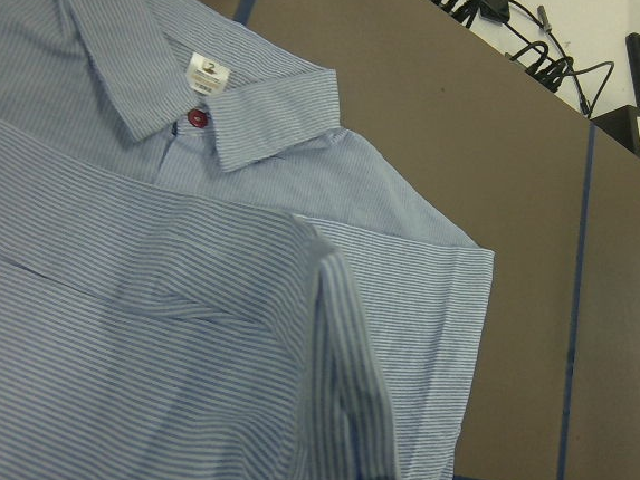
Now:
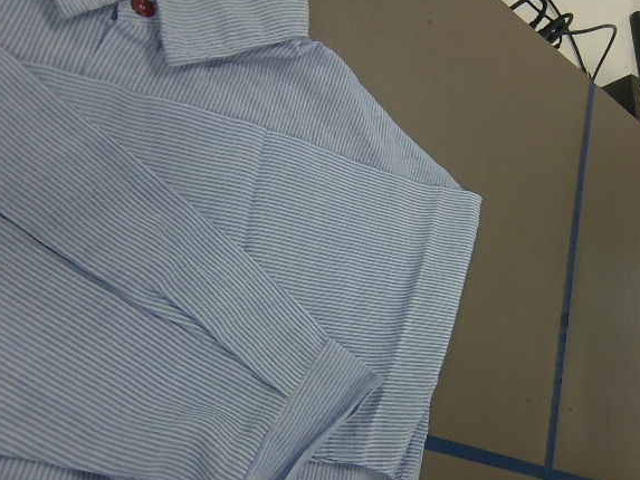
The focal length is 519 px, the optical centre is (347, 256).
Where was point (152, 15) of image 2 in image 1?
[205, 124]
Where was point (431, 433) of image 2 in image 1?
[455, 473]
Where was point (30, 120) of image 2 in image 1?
[112, 237]
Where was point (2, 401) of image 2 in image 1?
out of view
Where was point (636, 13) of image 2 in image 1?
[631, 35]
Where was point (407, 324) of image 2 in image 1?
[433, 380]
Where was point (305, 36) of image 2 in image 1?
[338, 127]
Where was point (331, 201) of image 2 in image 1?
[363, 274]
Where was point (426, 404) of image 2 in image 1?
[451, 450]
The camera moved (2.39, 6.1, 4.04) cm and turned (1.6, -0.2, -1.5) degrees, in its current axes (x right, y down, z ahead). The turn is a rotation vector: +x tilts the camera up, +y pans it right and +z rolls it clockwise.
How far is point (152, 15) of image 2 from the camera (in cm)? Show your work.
Match in image 1: (205, 124)
Lens distortion: small
With the camera's turn undone = (205, 124) rotated by (-1.6, 0.2, 1.5) degrees = (211, 136)
Disparity in y = 136 − 15 = 121 px
Pixels from centre = 136 − 256 = -120 px
Depth = (focal length × move down − pixels from centre × move ahead) ÷ disparity = (519 × 6.1 − (-120) × 4.04) ÷ 121 = (3165.9 − (-484.8)) ÷ 121 = 3650.7 ÷ 121 = 30.2 cm
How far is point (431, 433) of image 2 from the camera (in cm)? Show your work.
Match in image 1: (455, 473)
Lens distortion: small
With the camera's turn undone = (455, 473) rotated by (-1.6, 0.2, 1.5) degrees = (452, 493)
Disparity in y = 493 − 433 = 60 px
Pixels from centre = 493 − 256 = 237 px
Depth = (focal length × move down − pixels from centre × move ahead) ÷ disparity = (519 × 6.1 − 237 × 4.04) ÷ 60 = (3165.9 − 957.48) ÷ 60 = 2208.42 ÷ 60 = 36.8 cm
